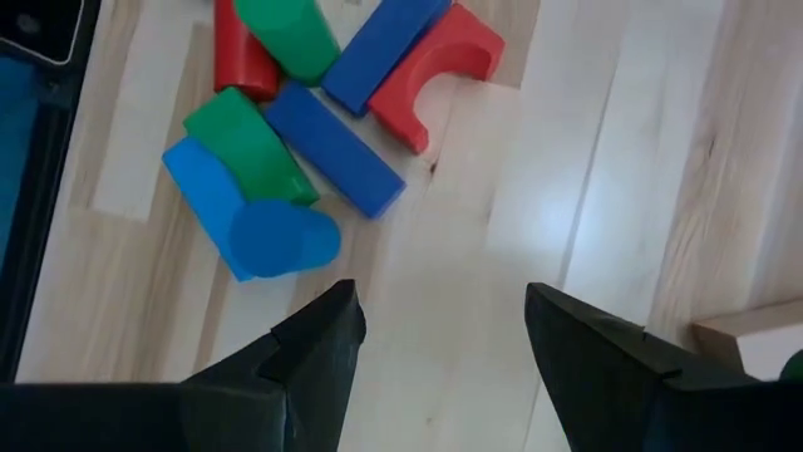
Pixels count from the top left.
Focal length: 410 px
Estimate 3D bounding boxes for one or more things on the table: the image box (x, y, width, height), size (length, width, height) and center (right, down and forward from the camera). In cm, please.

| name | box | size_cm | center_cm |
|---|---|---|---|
| red arch block | [369, 4, 137, 150] | [6.2, 3.2, 3.0] | [1.7, -6.5, 19.4] |

